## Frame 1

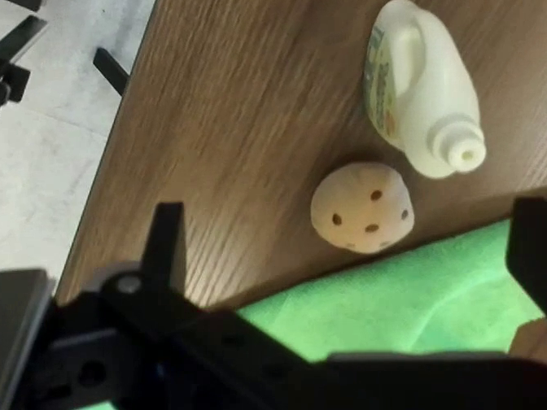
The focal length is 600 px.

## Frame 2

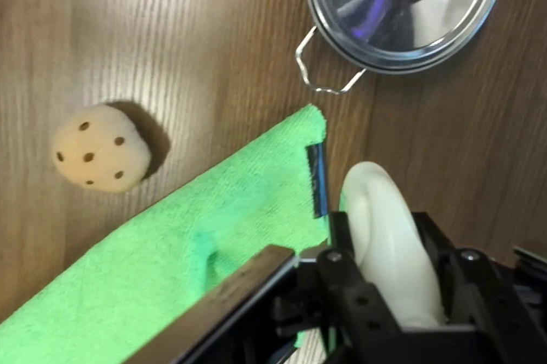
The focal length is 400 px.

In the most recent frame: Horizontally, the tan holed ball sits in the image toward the left.
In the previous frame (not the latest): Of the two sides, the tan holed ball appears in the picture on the right.
